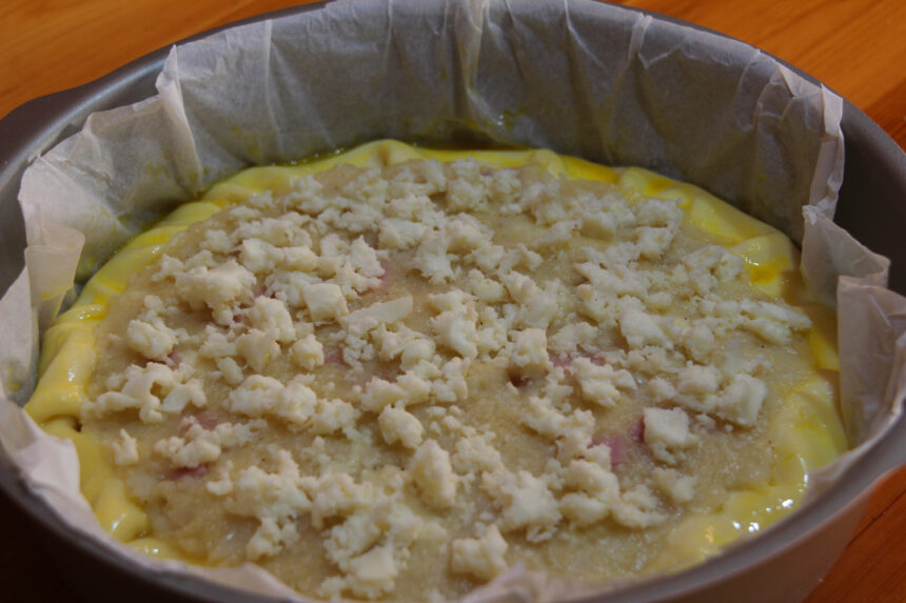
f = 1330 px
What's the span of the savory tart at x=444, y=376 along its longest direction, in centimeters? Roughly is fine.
Measured end to end, the savory tart at x=444, y=376 is approximately 23cm.

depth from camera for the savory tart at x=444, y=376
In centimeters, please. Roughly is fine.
The z-distance from the camera to the savory tart at x=444, y=376 is 38cm.

